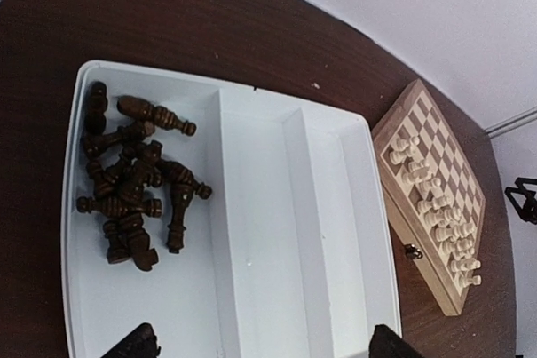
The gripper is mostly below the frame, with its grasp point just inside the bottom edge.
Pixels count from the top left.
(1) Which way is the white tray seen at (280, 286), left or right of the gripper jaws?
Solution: Right.
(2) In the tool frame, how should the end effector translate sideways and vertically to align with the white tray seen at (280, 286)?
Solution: 13 mm to the right and 86 mm down.
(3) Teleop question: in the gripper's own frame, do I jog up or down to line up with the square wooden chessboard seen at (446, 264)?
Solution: Down.
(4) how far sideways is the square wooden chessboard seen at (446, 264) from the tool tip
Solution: 250 mm to the right.
